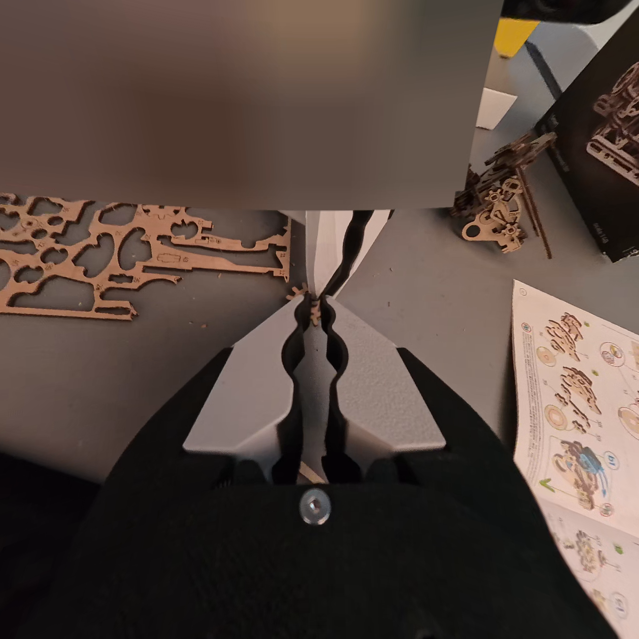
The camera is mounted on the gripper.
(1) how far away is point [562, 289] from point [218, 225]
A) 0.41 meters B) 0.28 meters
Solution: B)
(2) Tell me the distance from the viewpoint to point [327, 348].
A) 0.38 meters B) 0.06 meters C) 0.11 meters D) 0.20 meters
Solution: C)
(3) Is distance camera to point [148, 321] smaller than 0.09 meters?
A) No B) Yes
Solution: A)
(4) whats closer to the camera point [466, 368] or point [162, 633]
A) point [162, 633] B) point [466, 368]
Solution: A)
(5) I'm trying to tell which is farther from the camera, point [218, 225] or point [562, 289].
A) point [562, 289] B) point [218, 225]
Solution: A)
